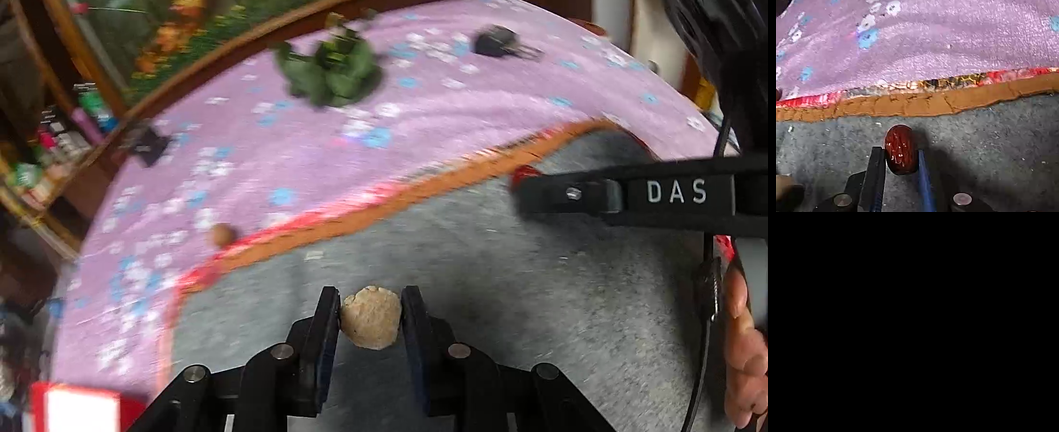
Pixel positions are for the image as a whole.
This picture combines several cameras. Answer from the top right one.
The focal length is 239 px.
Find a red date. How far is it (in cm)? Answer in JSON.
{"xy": [900, 149], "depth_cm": 11.7}
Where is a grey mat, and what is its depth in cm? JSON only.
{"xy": [1029, 160], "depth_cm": 9.7}
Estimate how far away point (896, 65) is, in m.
0.182
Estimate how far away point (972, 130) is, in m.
0.121
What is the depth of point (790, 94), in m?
0.249
